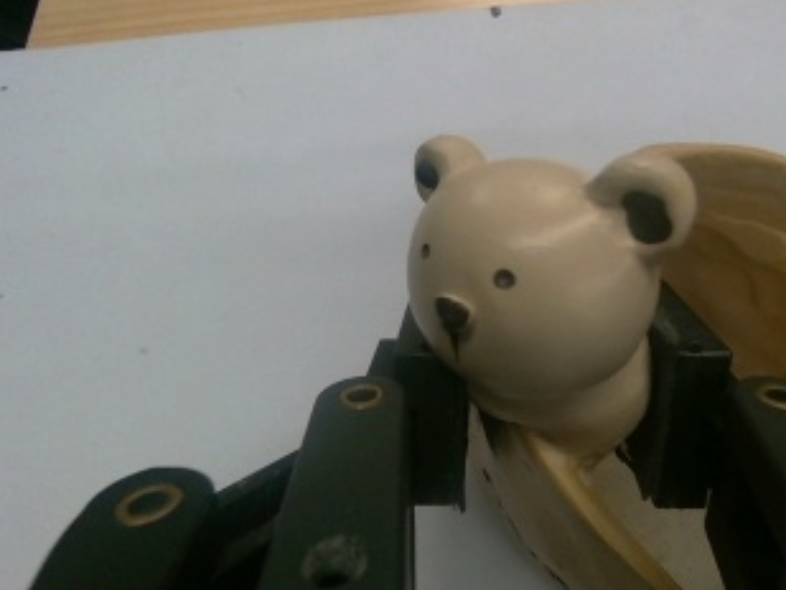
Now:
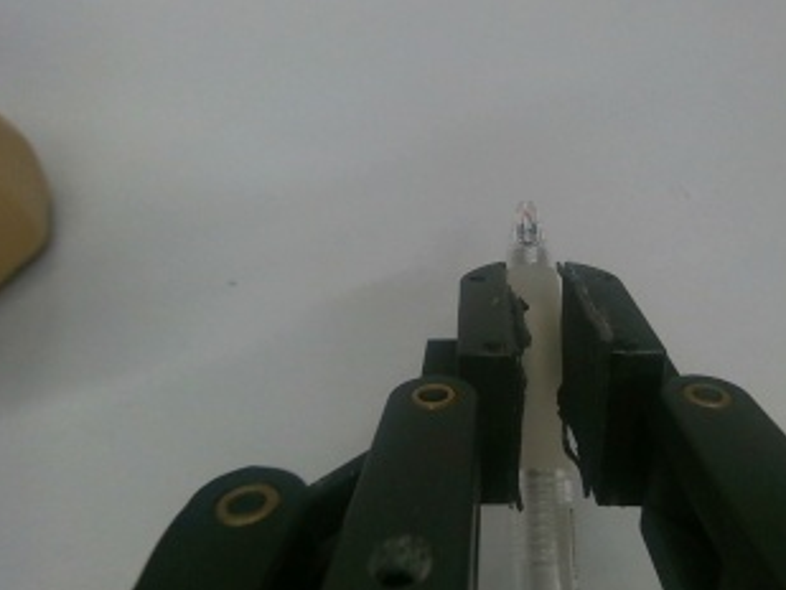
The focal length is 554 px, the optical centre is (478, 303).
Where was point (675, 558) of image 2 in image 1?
on the gripper
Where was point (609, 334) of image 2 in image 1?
on the gripper
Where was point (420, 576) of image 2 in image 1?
on the gripper
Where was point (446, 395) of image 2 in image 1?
on the gripper
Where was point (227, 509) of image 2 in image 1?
on the gripper
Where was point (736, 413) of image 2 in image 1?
on the gripper
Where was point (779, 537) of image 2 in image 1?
on the gripper
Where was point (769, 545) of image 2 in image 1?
on the gripper
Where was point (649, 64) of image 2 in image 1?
out of view
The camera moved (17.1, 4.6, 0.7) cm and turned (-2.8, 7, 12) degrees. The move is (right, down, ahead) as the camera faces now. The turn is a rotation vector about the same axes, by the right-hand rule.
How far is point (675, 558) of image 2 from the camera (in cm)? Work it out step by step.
In image 1: it moves with the camera, so can't triangulate
Depth by eye ~ 7.1 cm
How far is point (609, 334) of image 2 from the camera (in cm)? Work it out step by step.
In image 1: it moves with the camera, so can't triangulate
Depth by eye ~ 8.2 cm
